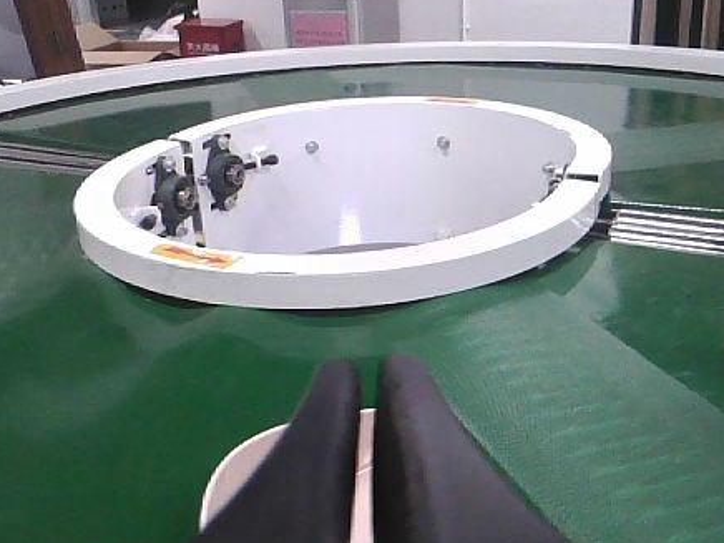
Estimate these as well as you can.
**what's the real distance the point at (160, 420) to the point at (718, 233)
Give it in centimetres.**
54.8cm

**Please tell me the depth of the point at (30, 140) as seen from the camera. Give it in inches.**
48.8in

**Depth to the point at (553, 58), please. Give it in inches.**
63.4in

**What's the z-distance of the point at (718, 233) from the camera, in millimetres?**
789mm

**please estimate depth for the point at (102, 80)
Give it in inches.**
60.7in

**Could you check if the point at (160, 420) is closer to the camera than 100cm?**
yes

